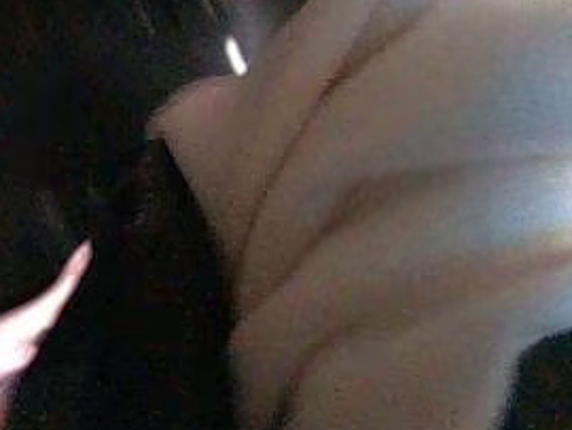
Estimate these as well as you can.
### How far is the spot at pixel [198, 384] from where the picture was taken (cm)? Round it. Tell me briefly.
Roughly 6 centimeters.

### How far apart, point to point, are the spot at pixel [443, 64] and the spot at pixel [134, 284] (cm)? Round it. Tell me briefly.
3 centimeters

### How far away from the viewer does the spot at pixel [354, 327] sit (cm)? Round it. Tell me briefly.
Close to 7 centimeters.

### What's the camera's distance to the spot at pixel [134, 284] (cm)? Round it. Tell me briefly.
Maybe 7 centimeters.

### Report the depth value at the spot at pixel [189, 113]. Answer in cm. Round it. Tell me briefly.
About 8 centimeters from the camera.

